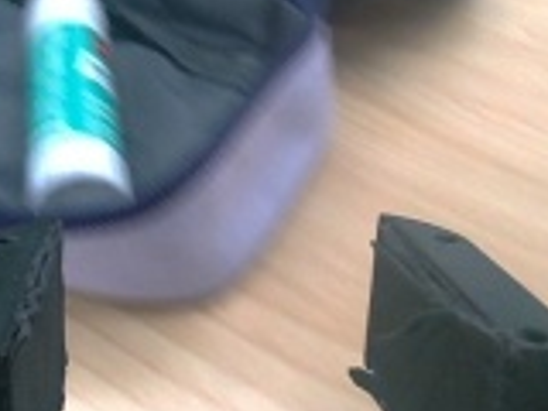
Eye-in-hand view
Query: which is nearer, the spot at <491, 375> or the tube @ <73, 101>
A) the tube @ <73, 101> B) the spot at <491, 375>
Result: B
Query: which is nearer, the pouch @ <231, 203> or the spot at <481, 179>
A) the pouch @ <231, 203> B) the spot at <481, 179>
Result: A
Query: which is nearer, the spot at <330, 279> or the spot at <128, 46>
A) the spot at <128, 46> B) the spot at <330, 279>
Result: B
